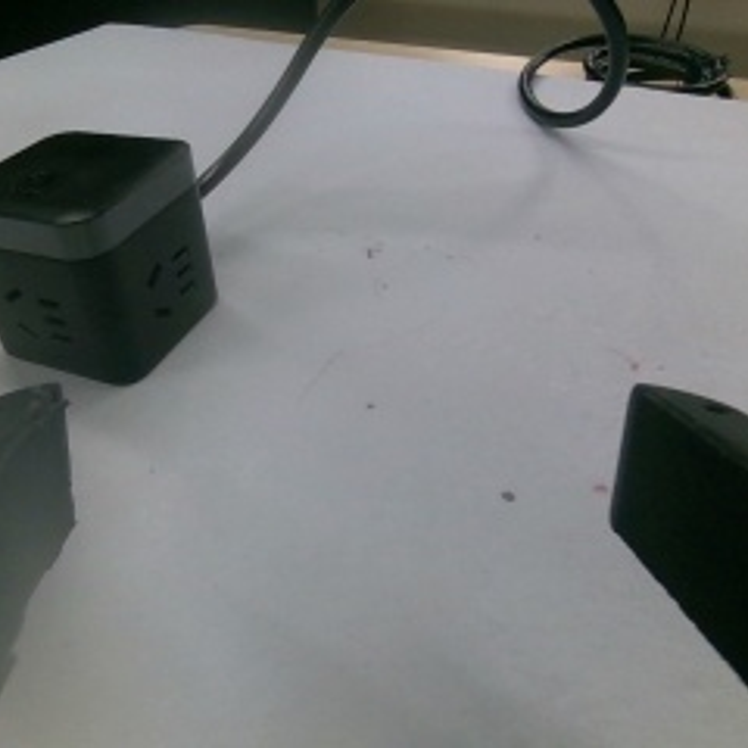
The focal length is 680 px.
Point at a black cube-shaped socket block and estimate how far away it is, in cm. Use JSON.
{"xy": [76, 219], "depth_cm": 17.6}
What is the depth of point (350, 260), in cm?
25.5
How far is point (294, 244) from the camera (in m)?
0.269
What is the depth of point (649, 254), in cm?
23.5
